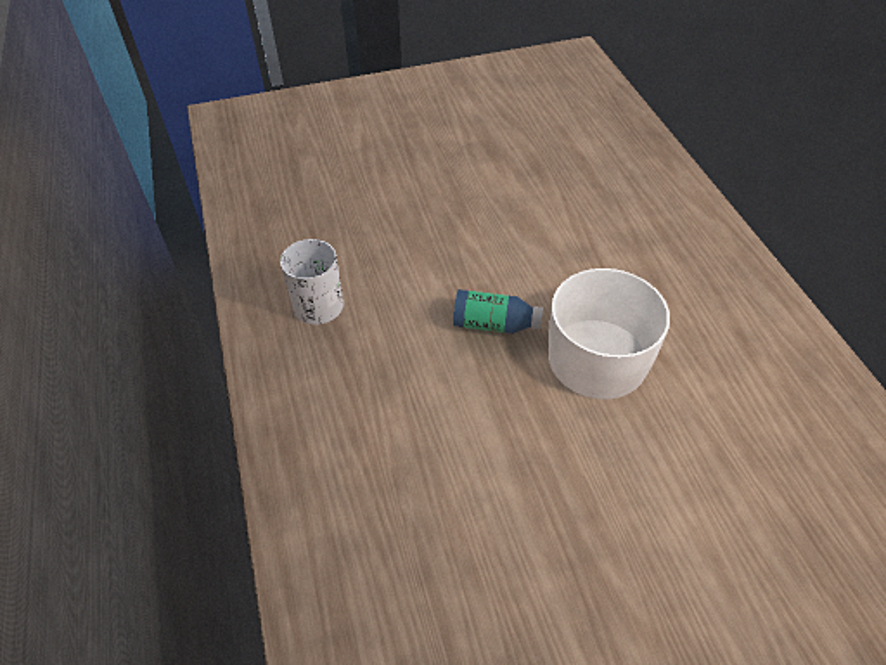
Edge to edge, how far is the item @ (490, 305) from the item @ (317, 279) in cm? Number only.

16.2

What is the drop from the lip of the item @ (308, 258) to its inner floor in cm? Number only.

8.8

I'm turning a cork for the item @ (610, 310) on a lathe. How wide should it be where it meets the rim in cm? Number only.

13.8

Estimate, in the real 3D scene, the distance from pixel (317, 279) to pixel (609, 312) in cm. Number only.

39.9

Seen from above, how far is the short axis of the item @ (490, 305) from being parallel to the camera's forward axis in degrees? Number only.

10

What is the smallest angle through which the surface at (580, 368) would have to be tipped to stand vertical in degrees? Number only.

3

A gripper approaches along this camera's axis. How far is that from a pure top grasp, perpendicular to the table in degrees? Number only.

39

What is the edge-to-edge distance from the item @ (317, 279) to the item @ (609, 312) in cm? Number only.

28.9

